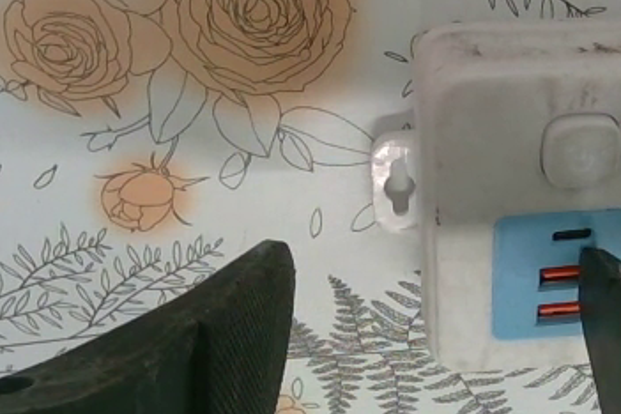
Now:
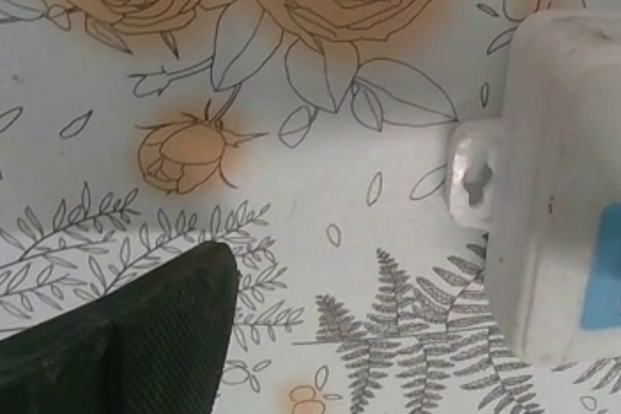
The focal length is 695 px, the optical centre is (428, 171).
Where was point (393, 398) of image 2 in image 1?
[369, 409]
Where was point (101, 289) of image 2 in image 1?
[91, 310]
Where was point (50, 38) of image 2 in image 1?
[12, 107]
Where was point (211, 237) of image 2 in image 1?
[176, 267]
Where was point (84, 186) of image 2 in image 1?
[61, 227]
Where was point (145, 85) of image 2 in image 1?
[97, 142]
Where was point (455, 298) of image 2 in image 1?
[412, 319]
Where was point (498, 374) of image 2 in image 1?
[469, 388]
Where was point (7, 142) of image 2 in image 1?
out of view
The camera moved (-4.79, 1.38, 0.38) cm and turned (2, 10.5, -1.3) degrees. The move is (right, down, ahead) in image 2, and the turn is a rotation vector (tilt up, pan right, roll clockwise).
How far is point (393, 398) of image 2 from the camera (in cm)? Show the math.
Match in image 1: (369, 409)
Lens distortion: small
Without the rotation = (369, 409) rotated by (-2, -10.5, 1.3) degrees = (229, 442)
Disparity in x = 229 − 393 = -164 px
Pixels from centre = 229 − 428 = -199 px
Depth = (focal length × move right − pixels from centre × move ahead) ÷ disparity = (695 × (-4.79) − (-199) × 0.38) ÷ (-164) = (-3329.05 − (-75.62)) ÷ (-164) = -3253.43 ÷ (-164) = 19.8 cm
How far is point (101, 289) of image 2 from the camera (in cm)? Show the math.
Match in image 1: (91, 310)
Lens distortion: small
Without the rotation = (91, 310) rotated by (-2, -10.5, 1.3) degrees = (-91, 343)
Disparity in x = -91 − 101 = -192 px
Pixels from centre = -91 − 428 = -519 px
Depth = (focal length × move right − pixels from centre × move ahead) ÷ disparity = (695 × (-4.79) − (-519) × 0.38) ÷ (-192) = (-3329.05 − (-197.22)) ÷ (-192) = -3131.83 ÷ (-192) = 16.3 cm
